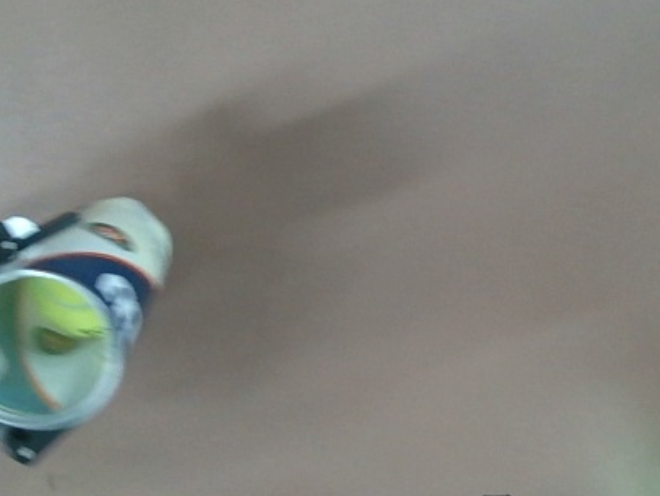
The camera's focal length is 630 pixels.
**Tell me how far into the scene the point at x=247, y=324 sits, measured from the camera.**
The camera is 56.5 cm from the point at x=247, y=324.

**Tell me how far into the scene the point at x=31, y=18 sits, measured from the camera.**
The camera is 47.4 cm from the point at x=31, y=18.

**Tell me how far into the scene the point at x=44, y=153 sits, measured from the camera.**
The camera is 51.1 cm from the point at x=44, y=153.

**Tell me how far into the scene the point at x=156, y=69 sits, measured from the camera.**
The camera is 48.5 cm from the point at x=156, y=69.

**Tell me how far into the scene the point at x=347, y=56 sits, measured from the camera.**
The camera is 47.6 cm from the point at x=347, y=56.

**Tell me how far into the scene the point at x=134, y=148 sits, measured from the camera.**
The camera is 50.8 cm from the point at x=134, y=148.

